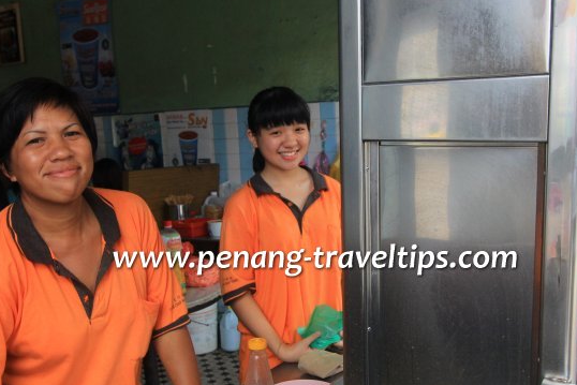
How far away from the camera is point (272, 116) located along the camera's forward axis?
8.04 feet

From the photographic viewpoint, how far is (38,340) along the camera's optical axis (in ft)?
4.92

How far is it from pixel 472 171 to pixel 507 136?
0.08 meters

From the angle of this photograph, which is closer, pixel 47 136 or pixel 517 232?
pixel 517 232

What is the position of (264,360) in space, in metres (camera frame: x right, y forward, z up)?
(-0.06, 1.54, -0.43)

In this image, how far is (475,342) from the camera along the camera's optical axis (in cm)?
94

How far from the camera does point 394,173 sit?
97 cm

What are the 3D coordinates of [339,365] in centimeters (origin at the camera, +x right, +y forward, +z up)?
(16, 189, -54)

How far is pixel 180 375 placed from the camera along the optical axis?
1849 millimetres

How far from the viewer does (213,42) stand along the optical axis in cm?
548

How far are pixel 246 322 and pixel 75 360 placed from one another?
0.89 metres

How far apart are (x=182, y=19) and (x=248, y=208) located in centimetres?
367

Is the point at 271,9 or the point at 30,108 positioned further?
the point at 271,9

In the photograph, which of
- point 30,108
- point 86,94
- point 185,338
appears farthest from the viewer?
point 86,94

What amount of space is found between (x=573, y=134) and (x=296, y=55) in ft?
14.3

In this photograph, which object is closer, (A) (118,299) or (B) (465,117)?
(B) (465,117)

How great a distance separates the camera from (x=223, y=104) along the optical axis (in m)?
5.47

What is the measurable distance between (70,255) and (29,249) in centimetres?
13

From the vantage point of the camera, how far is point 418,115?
0.92 meters

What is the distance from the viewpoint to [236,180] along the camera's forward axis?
555cm

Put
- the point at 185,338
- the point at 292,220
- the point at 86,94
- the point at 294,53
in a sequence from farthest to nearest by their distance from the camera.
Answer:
the point at 86,94 > the point at 294,53 > the point at 292,220 > the point at 185,338

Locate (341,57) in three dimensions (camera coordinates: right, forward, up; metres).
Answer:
(0.08, 0.97, 0.21)

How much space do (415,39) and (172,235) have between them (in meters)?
2.97
